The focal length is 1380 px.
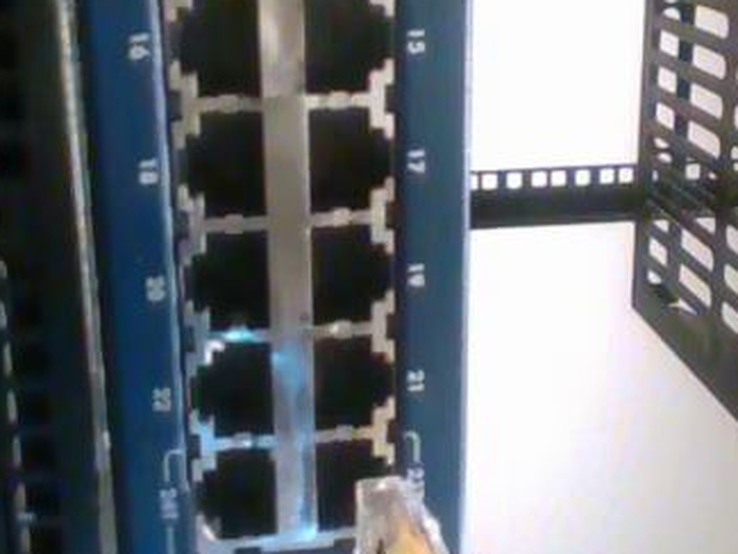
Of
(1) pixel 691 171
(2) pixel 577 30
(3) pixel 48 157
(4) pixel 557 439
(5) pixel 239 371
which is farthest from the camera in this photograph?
(4) pixel 557 439

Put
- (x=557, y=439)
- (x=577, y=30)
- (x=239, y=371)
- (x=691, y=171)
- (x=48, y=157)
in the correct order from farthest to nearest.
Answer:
1. (x=557, y=439)
2. (x=577, y=30)
3. (x=691, y=171)
4. (x=239, y=371)
5. (x=48, y=157)

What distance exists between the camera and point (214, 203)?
0.538 ft

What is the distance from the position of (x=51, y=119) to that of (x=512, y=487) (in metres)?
3.020

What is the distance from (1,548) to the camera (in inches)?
6.32

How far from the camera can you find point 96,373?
16.1 cm

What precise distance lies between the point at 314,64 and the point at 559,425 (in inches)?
114.58

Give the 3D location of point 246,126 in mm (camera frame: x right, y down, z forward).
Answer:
(-14, -17, 161)

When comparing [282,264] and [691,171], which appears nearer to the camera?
[282,264]

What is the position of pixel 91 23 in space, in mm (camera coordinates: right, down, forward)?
(-30, -28, 155)

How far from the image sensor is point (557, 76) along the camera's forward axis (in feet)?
4.483

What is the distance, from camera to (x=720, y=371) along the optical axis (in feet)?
1.681

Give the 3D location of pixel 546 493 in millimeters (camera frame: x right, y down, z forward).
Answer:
(399, 490, 3094)

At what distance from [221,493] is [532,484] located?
9.761ft

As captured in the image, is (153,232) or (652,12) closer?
(153,232)

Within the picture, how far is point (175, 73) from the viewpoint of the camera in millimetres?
158

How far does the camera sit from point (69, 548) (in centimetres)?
16.3

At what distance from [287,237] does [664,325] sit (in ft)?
1.444

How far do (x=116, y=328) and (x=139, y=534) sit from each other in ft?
0.090

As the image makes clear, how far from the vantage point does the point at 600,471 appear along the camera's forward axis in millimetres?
3061

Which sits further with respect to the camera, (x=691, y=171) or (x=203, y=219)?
(x=691, y=171)

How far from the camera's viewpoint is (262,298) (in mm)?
168
